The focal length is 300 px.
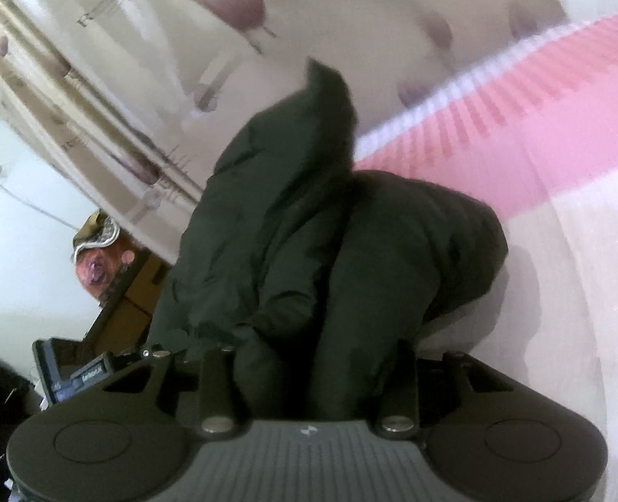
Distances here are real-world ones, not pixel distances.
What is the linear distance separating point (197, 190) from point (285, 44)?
0.469 meters

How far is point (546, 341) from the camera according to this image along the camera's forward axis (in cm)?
12.9

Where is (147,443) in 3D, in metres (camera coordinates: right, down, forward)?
(-0.030, 0.036, 0.044)

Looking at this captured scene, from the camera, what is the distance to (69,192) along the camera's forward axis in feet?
3.830

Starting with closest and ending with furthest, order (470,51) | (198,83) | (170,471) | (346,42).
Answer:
(170,471)
(470,51)
(346,42)
(198,83)

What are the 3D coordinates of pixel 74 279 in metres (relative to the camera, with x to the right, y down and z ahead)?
(-1.118, 0.124, 1.164)

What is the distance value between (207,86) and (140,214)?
0.610 metres

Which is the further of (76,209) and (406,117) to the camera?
(76,209)

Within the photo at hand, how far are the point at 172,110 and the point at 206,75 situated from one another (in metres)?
0.136

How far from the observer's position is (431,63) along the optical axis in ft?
1.442

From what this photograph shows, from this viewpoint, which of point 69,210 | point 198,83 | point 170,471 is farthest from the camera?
point 69,210

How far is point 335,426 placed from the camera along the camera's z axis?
55mm

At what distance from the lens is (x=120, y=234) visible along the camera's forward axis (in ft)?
3.457

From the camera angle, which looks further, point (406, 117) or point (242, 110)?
point (242, 110)

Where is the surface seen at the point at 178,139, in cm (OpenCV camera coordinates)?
(-33.6, -29.0, 71.6)

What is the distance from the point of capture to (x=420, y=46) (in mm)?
423

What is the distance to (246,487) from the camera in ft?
0.124

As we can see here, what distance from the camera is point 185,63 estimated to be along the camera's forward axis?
0.586 meters

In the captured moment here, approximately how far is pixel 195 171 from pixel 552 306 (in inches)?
31.88

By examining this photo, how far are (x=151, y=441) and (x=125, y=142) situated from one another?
0.924 metres

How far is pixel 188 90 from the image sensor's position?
2.104 ft

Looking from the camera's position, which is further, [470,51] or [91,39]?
[91,39]

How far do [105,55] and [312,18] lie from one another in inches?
22.24
